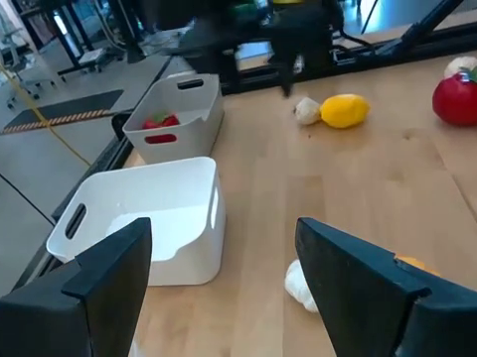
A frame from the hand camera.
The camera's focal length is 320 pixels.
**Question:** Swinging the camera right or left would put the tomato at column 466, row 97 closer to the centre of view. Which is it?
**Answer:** Right

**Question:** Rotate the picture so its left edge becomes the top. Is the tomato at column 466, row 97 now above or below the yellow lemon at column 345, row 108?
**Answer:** Below

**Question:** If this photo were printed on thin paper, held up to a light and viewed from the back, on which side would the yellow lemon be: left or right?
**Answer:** Left

